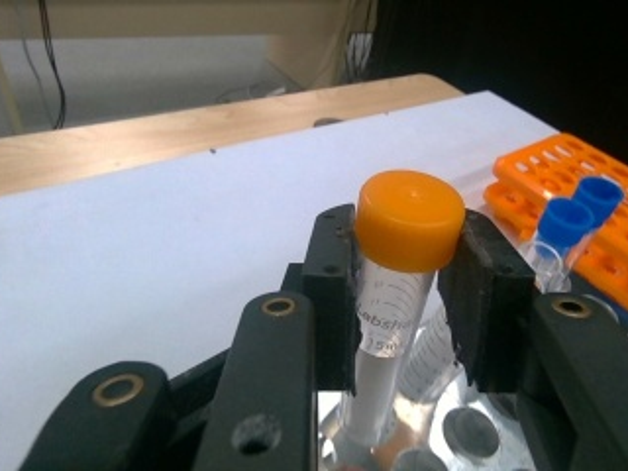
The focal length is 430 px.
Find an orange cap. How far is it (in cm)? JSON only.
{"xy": [411, 207], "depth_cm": 9.5}
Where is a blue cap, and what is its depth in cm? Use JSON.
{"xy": [599, 193], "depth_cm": 16.2}
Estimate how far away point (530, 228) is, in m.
0.322
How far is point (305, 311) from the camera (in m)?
0.071
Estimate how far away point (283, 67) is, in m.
2.087
